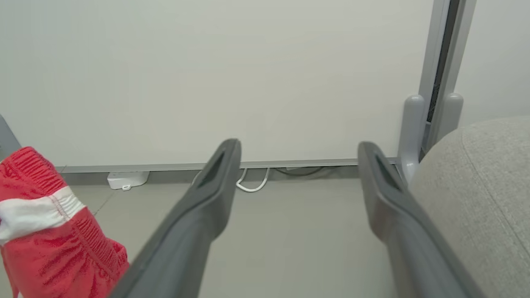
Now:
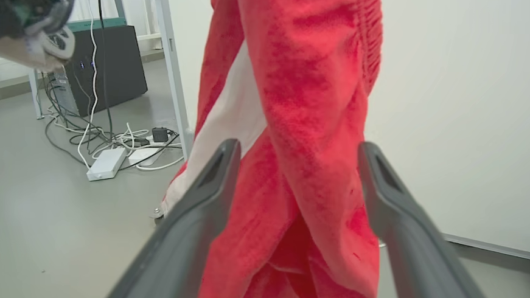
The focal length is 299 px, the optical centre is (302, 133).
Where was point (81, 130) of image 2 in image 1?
out of view
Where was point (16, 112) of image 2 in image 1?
out of view
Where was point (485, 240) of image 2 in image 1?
[349, 157]
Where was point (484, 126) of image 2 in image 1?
[321, 40]
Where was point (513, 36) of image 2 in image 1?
out of view
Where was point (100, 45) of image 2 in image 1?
out of view
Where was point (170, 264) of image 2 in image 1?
on the gripper
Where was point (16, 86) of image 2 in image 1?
out of view
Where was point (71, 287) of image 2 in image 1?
out of view
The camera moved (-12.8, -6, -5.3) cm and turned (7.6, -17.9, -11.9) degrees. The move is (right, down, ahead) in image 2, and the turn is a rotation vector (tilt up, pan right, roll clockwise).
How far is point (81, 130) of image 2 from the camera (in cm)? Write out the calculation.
In image 1: out of view, so can't triangulate
Depth by eye ≈ 153.7 cm
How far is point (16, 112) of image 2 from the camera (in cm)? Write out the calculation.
In image 1: out of view, so can't triangulate
Depth by eye ≈ 185.2 cm
